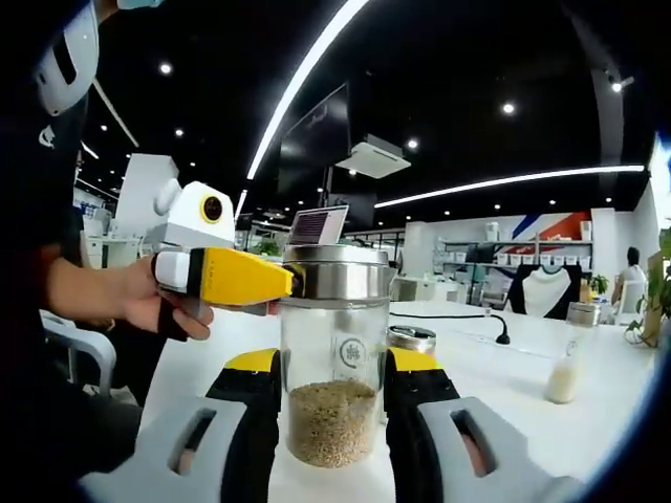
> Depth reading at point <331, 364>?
3 inches.
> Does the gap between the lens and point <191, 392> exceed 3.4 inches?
Yes.
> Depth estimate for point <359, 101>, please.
94 inches.
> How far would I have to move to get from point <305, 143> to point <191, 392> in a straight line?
39 inches.
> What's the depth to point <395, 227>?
230 inches.
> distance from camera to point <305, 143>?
36 inches.
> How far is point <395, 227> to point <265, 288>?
237 inches.
